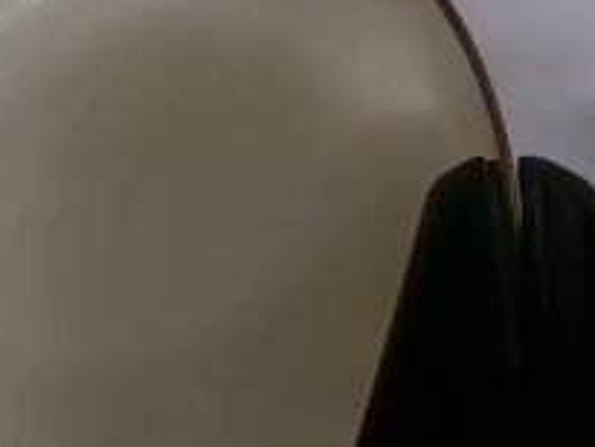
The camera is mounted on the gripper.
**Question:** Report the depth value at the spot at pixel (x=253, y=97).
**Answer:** 6.7 in

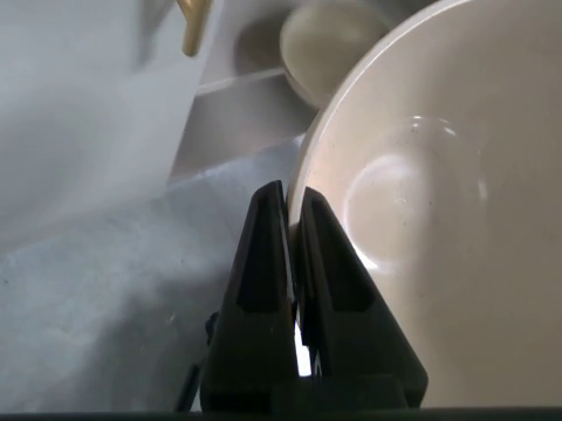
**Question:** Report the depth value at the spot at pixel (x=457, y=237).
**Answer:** 6.7 in

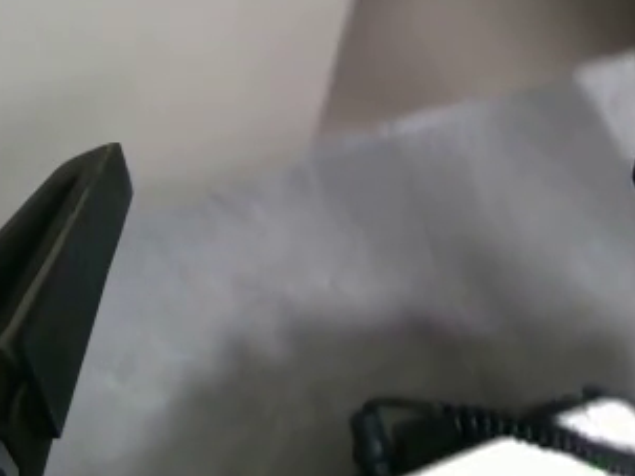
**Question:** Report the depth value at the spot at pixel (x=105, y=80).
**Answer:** 14.5 in

